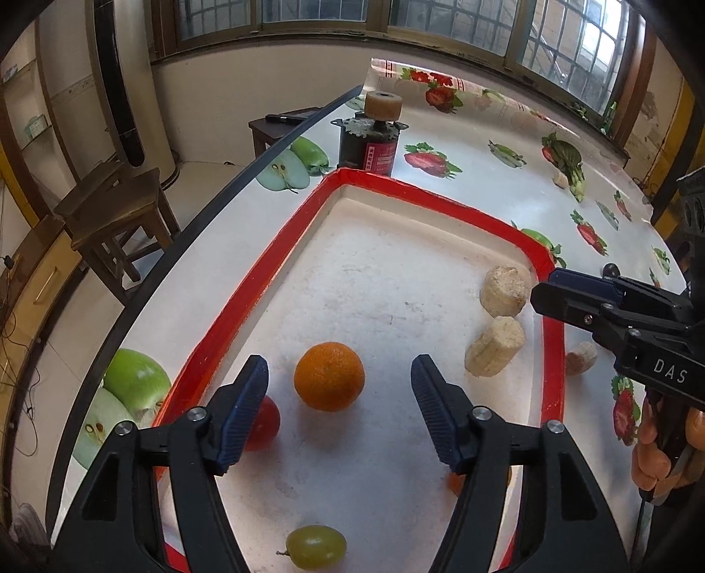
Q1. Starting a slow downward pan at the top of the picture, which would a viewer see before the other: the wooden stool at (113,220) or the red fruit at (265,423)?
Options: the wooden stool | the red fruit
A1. the wooden stool

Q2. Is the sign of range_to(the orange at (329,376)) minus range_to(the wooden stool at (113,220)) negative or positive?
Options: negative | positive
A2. negative

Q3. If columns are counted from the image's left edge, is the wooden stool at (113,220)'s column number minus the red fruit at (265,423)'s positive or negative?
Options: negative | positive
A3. negative

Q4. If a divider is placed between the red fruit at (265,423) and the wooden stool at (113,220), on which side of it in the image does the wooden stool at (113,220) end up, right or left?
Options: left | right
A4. left

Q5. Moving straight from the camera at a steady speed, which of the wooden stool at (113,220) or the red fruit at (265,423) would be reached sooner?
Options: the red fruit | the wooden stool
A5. the red fruit

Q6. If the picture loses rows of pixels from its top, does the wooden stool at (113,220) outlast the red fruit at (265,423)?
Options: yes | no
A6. no

